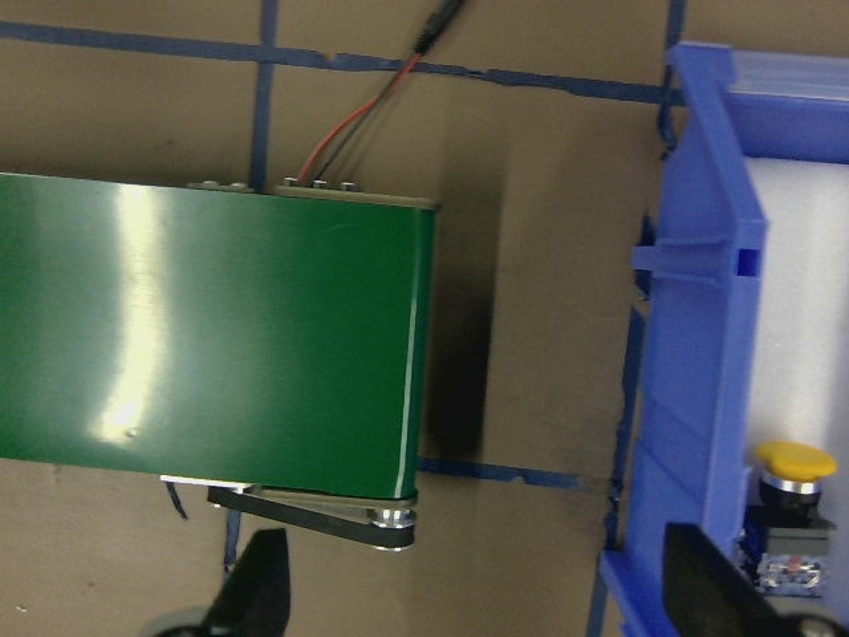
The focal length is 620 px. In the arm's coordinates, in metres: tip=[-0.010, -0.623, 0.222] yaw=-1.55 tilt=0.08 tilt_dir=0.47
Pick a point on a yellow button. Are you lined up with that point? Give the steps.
Yellow button: at (791, 461)
Going straight down, the gripper lands at: (460, 396)
Error right in the image ≈ 0.172 m
Error up in the image ≈ -0.028 m
Image right, in the arm's axes = (cos(yaw), sin(yaw)) = (cos(-1.55), sin(-1.55)) = (0.021, -1.000)
Image up, in the arm's axes = (-sin(yaw), cos(yaw)) = (1.000, 0.021)
Move = error right · image right + error up · image up = 0.172 · (0.021, -1.000) + (-0.028) · (1.000, 0.021) = (-0.024, -0.173) m
Goal = tip + move = (-0.010, -0.623) + (-0.024, -0.173) = (-0.034, -0.796) m
Length of the move = √((-0.024)² + (-0.173)²) = 0.175 m
Lined up (within 0.02 m)? 0.175 ≥ 0.02, so no
